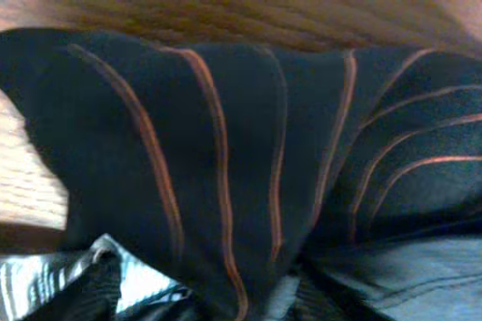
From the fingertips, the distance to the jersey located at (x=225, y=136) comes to 4.9 centimetres.
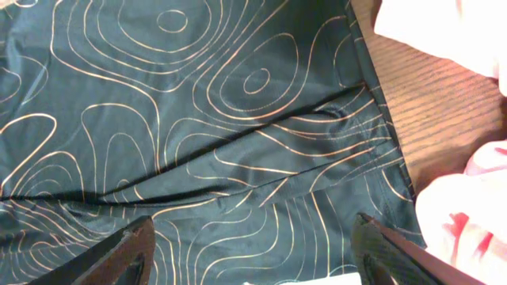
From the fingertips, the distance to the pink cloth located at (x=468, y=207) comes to 16.3 centimetres.
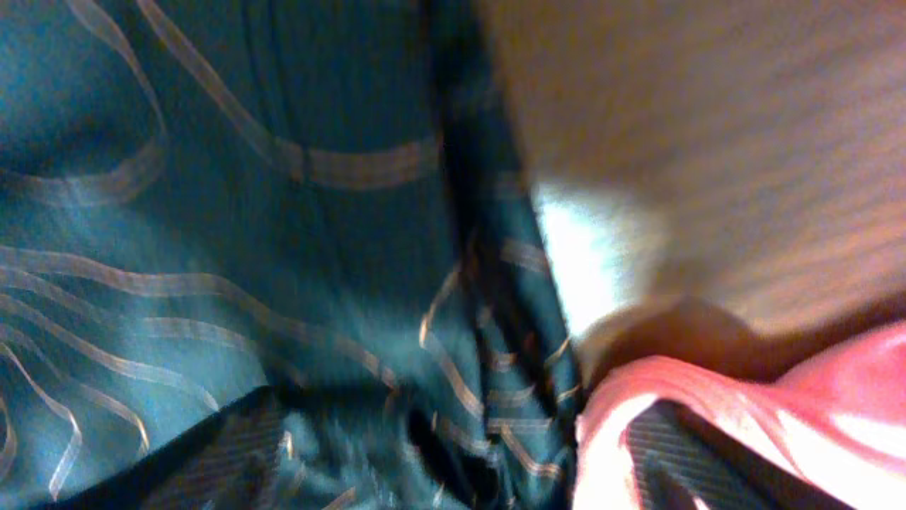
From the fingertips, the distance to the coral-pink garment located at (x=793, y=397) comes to 6.6 centimetres.
